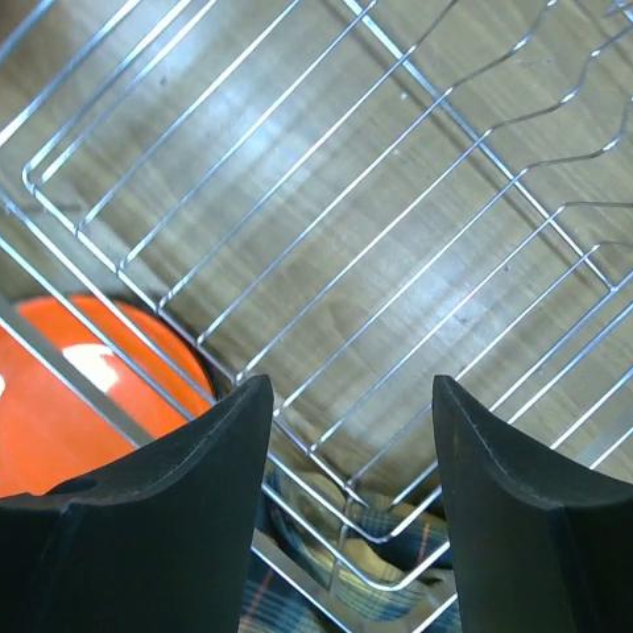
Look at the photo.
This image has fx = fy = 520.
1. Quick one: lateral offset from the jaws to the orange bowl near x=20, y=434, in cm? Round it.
19 to the left
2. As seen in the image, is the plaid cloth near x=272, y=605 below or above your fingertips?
Below
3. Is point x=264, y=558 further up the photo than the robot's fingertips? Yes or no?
No
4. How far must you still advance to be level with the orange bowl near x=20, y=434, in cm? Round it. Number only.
5
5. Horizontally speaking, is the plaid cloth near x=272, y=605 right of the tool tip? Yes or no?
No
